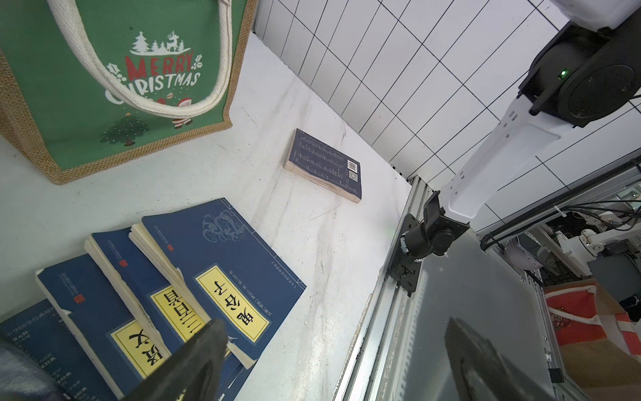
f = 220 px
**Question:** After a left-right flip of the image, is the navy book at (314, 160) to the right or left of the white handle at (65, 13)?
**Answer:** left

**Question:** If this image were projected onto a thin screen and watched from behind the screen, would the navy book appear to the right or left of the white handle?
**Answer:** left

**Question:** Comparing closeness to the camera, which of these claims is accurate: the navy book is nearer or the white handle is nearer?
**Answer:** the white handle is nearer

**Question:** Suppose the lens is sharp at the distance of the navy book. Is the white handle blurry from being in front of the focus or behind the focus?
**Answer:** in front of the focus

